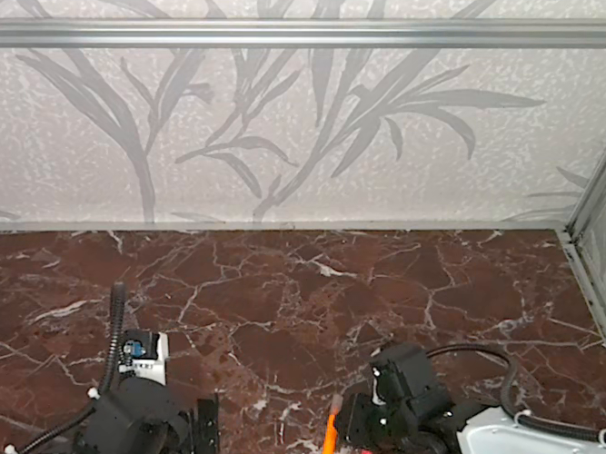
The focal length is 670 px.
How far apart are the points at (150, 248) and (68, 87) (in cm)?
31.2
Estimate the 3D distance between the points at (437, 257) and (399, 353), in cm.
50.3
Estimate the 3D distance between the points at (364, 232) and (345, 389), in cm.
34.1
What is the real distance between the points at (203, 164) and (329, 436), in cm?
51.8
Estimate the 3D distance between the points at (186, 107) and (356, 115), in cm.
28.0
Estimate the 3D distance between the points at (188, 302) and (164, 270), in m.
0.087
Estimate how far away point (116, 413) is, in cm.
55.9
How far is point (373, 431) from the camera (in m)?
0.831
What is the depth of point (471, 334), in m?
1.091
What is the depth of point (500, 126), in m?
1.125
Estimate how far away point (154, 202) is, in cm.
124.2
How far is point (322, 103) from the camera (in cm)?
109.0
